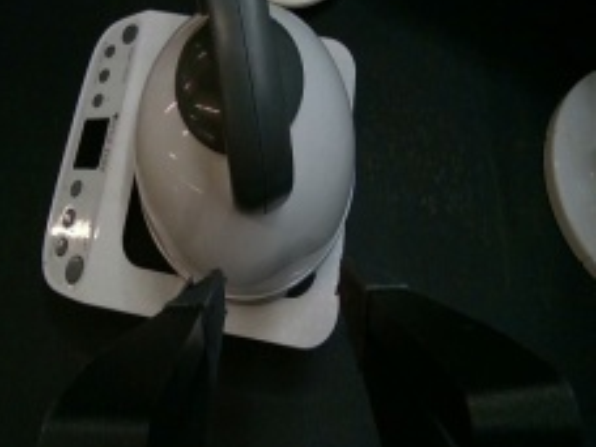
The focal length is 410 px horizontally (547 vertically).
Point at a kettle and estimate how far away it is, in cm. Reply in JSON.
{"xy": [247, 132], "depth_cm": 13.5}
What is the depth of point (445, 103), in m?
0.291
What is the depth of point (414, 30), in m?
0.311
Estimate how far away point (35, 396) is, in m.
0.239
